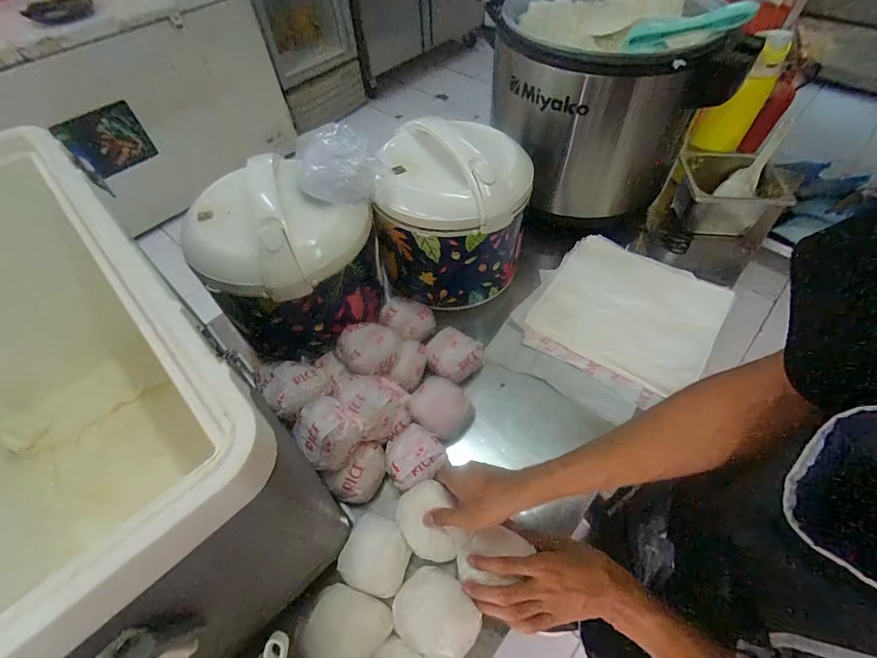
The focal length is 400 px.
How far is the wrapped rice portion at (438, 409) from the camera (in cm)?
59.2
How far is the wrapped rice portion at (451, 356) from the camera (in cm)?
63.1
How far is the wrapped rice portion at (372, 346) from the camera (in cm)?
58.9
